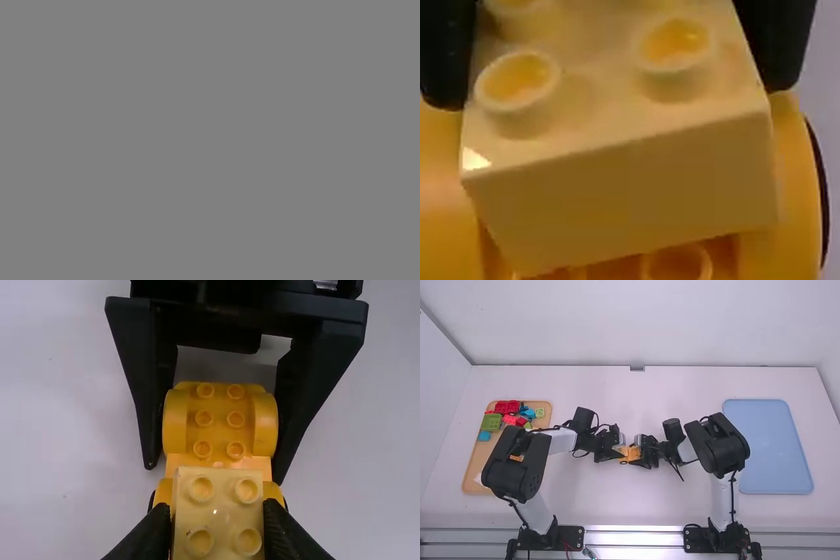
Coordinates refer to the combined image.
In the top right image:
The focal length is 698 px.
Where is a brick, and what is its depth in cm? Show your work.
Position in the image: (615, 114)
Opposite edges: (462, 133), (757, 73)
Apparent span = sqrt((757 - 462)^2 + (133 - 73)^2) = 301 px
Real span: about 3.3 cm
Depth = focal length * real span / apparent span = 698 * 3.3 / 301 = 7.7 cm
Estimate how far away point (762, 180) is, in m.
0.08
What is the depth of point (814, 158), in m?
0.09
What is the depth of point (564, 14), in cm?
8.5
